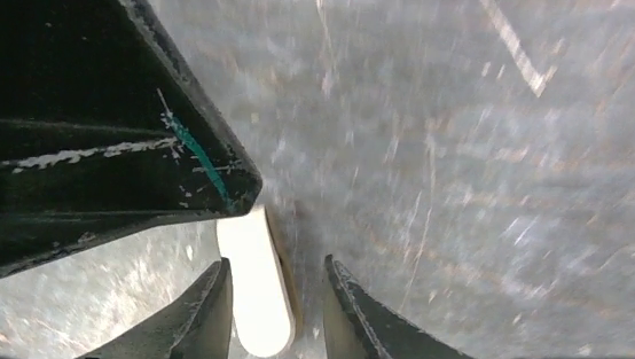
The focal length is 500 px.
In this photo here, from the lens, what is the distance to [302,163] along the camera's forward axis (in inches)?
9.63

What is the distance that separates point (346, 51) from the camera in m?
0.252

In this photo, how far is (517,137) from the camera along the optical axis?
0.243 m

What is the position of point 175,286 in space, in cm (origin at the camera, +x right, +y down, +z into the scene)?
(-7.0, 5.3, 23.8)

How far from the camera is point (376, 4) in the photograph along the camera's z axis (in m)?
0.255

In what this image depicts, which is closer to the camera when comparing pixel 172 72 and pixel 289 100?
pixel 172 72

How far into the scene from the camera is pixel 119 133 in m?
0.094

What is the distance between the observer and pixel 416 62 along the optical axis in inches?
9.85

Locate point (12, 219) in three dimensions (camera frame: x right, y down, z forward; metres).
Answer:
(-0.056, 0.007, 0.087)

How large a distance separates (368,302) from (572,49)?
198 mm

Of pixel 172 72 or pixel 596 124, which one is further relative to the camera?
pixel 596 124

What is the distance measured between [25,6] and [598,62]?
0.249 meters

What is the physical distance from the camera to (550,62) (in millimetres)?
248

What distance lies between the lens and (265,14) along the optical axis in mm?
257

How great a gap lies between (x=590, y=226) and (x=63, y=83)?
231 millimetres

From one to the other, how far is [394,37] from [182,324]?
0.199 metres

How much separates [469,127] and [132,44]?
0.190 meters

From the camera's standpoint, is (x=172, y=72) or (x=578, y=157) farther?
(x=578, y=157)

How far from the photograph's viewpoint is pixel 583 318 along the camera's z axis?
0.230m

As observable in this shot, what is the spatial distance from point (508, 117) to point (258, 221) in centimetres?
12.9

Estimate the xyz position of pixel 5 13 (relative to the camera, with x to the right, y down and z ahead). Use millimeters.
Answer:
(-46, -25, 71)
